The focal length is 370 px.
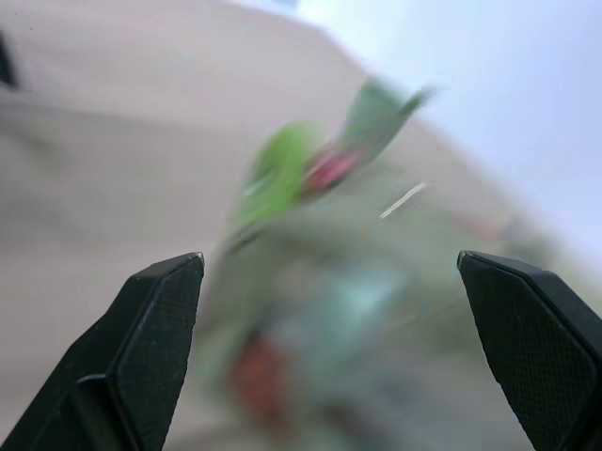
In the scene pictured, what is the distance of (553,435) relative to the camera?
0.215ft

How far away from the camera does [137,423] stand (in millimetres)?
63

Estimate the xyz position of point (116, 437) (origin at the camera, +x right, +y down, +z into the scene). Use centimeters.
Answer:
(-3.0, 3.6, 6.1)

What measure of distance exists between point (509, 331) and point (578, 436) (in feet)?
0.073

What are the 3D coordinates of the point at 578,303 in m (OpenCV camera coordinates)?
(0.053, 0.015, 0.068)

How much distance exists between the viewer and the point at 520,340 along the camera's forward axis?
2.96 inches

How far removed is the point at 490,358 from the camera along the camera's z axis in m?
0.087

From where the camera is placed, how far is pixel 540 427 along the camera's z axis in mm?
69

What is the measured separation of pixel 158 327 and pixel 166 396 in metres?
0.016

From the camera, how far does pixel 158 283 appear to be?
74 mm

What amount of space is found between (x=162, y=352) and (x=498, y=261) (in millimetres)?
76

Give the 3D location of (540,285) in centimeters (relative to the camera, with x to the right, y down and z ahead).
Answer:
(4.8, 1.2, 7.2)

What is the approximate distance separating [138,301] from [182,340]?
20mm

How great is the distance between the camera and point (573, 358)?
0.061m

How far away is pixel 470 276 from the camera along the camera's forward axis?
0.095m

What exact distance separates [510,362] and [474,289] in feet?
0.065

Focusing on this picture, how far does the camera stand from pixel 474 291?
9.4 centimetres

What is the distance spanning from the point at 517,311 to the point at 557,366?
13 millimetres

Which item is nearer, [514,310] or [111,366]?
[111,366]
